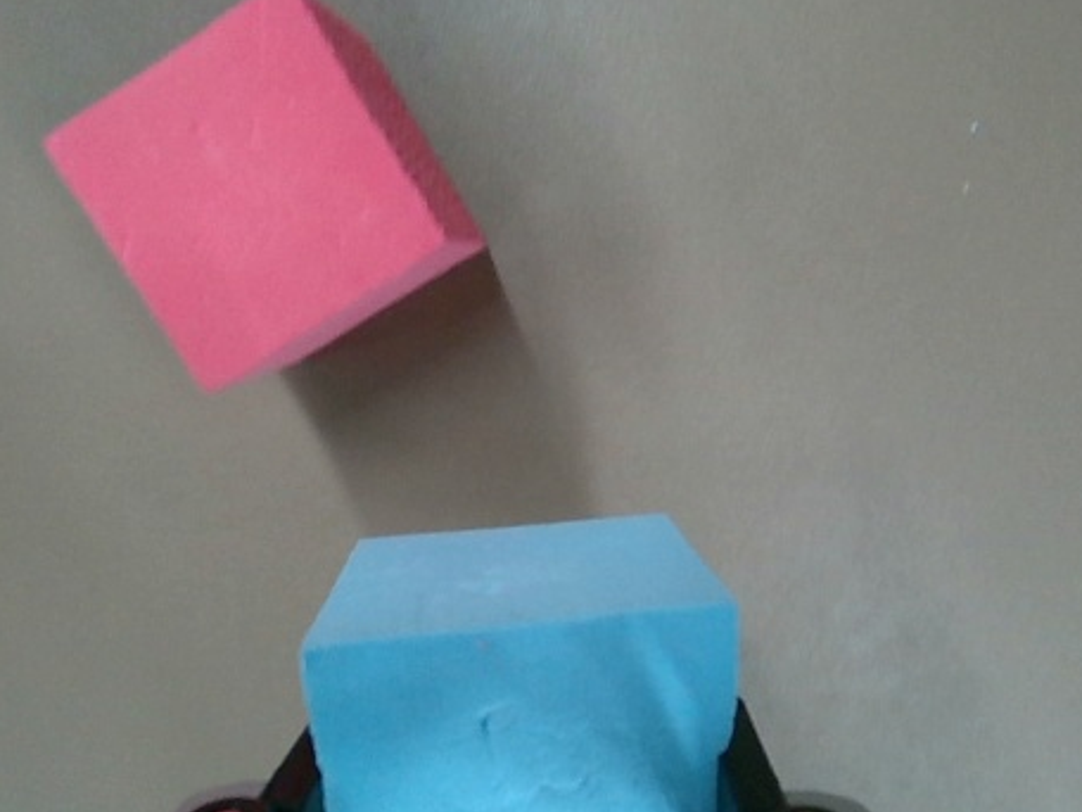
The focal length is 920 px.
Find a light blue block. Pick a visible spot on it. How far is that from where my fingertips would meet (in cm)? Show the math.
Where the fingertips would meet: pixel (535, 771), depth ≈ 16.4 cm
Light blue block: pixel (520, 687), depth ≈ 12.5 cm
Forward = object depth − fingertip depth = 12.5 − 16.4 = -3.9 cm
Right of the fingertips ≈ 0.0 cm
Down from the fingertips ≈ -2.6 cm
Straight-line distance = √(forward² + right² + down²) = √((-3.9)² + 0.0² + (-2.6)²) = 4.7 cm
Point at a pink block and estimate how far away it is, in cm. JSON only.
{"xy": [262, 181], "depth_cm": 18.5}
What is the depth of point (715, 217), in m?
0.241
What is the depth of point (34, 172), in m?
0.244
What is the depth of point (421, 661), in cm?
12.3
